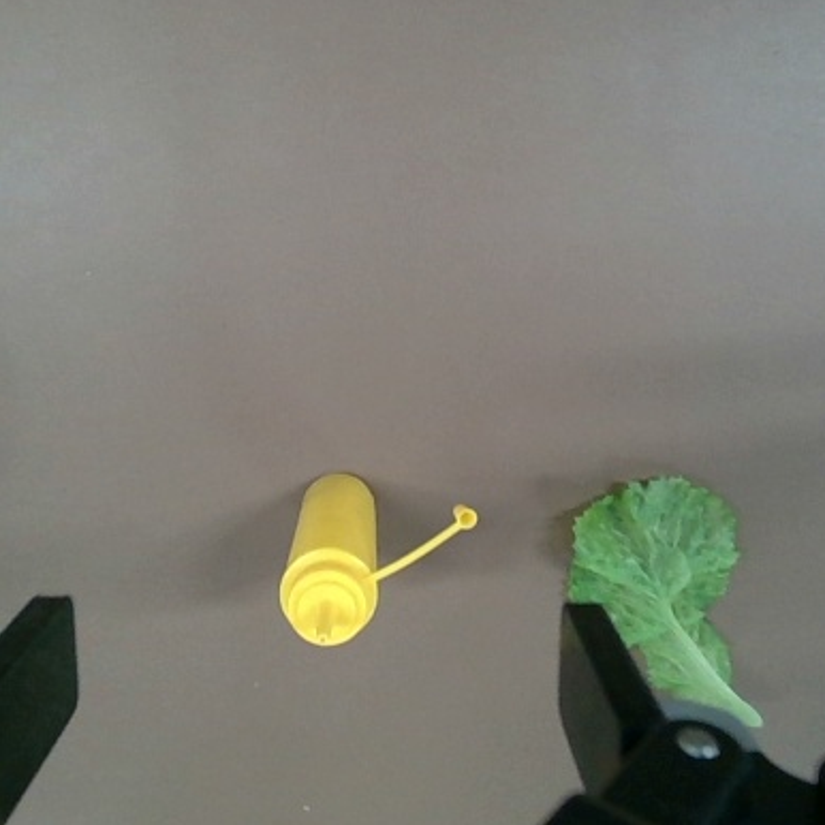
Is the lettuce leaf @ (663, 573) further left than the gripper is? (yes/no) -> no
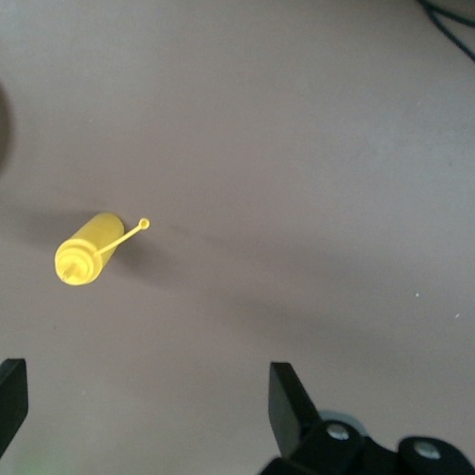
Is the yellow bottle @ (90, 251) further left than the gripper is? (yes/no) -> yes
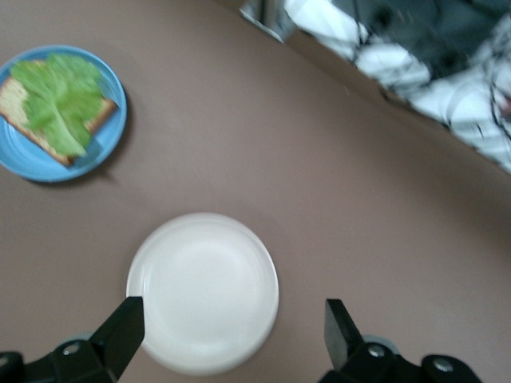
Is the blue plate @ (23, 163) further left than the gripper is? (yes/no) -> yes
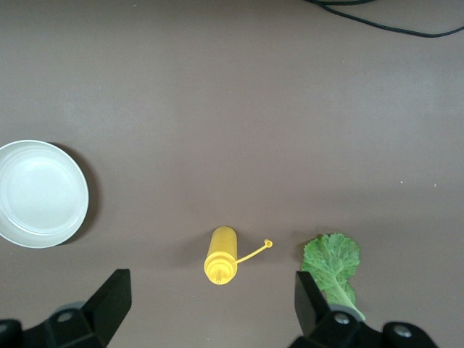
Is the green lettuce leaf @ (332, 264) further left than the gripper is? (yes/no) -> no
